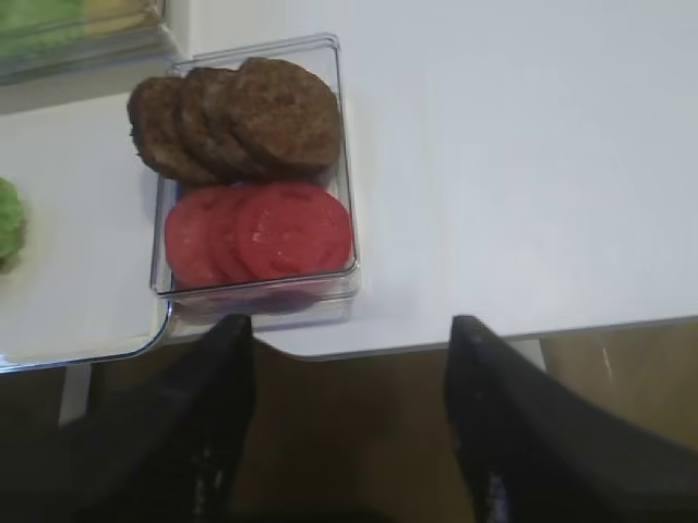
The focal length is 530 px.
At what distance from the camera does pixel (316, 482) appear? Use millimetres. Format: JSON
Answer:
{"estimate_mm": 1056}
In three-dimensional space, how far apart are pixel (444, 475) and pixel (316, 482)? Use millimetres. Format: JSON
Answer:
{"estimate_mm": 249}
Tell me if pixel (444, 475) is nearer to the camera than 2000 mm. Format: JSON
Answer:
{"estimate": true}
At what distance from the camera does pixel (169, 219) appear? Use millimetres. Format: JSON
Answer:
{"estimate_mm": 340}
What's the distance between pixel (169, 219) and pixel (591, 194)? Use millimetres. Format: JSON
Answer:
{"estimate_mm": 281}
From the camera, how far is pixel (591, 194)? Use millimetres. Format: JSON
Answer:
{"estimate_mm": 365}
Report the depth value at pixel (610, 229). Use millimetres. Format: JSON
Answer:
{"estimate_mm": 353}
